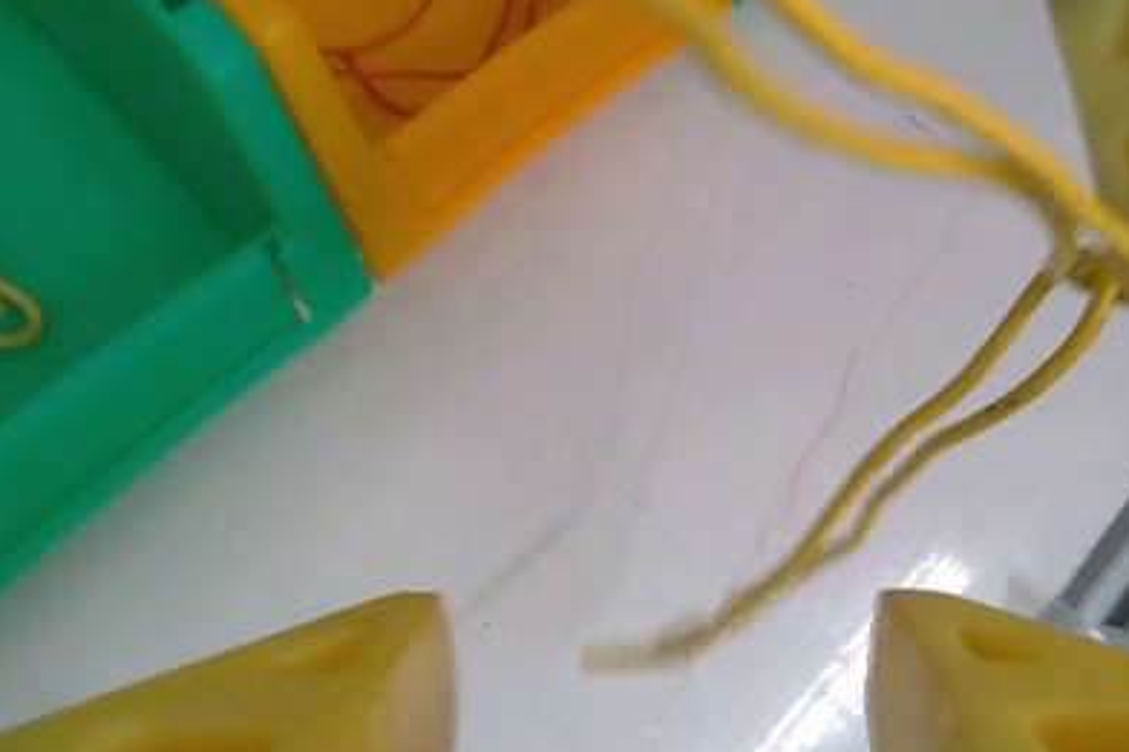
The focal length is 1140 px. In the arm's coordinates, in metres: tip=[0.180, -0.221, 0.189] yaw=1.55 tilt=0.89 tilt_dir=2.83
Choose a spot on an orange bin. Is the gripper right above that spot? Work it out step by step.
Orange bin: at (430, 50)
Going straight down, the gripper lands at: (400, 684)
Offset right in the picture ≈ -0.003 m
Offset up in the picture ≈ 0.153 m
Picture right, in the arm's axes = (cos(yaw), sin(yaw)) = (cos(1.55), sin(1.55)) = (0.021, 1.000)
Picture up, in the arm's axes = (-sin(yaw), cos(yaw)) = (-1.000, 0.021)
Move = offset right × picture right + offset up × picture up = -0.003 × (0.021, 1.000) + 0.153 × (-1.000, 0.021) = (-0.153, 0.000) m
Target = tip + move = (0.180, -0.221) + (-0.153, 0.000) = (0.027, -0.221) m
Length of the move = √((-0.153)² + 0.000²) = 0.153 m
Lined up (within 0.02 m)? 0.153 ≥ 0.02, so no
